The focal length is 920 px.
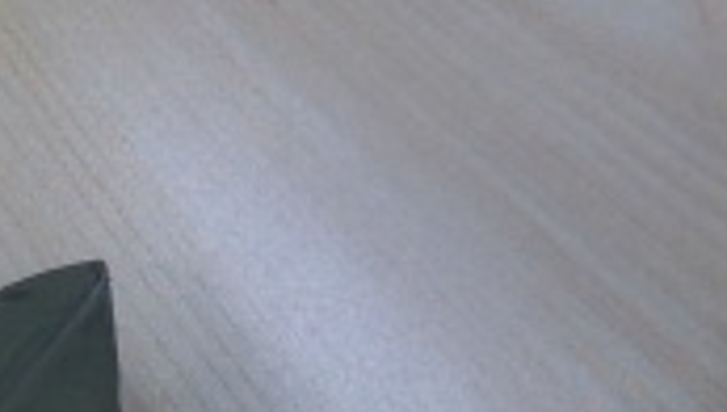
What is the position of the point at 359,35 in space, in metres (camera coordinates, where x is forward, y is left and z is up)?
(0.135, 0.000, 0.025)

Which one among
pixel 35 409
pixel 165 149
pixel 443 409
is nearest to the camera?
pixel 35 409

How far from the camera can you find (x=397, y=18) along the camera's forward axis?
13.6 centimetres

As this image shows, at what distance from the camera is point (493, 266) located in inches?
4.48

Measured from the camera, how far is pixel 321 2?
5.45 inches

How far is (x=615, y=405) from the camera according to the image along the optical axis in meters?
0.104

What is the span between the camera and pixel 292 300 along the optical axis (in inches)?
4.43

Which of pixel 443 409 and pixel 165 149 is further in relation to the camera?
pixel 165 149

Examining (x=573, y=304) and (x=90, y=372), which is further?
(x=573, y=304)

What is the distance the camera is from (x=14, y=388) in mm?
70

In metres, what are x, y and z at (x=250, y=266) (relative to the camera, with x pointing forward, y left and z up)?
(0.115, 0.014, -0.008)

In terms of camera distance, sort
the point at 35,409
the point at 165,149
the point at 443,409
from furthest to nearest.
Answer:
the point at 165,149 > the point at 443,409 > the point at 35,409

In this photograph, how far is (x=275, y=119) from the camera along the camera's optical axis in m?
0.127

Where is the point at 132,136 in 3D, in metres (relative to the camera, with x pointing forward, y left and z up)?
(0.127, 0.031, 0.009)

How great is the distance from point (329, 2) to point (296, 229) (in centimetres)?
3.9

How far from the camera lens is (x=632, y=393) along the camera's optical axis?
0.104m

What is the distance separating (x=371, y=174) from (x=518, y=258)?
2.3cm

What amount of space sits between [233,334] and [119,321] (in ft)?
0.048

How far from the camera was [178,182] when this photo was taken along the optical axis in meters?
0.122

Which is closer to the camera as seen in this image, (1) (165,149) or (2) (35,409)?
(2) (35,409)

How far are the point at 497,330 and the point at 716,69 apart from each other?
0.170 ft
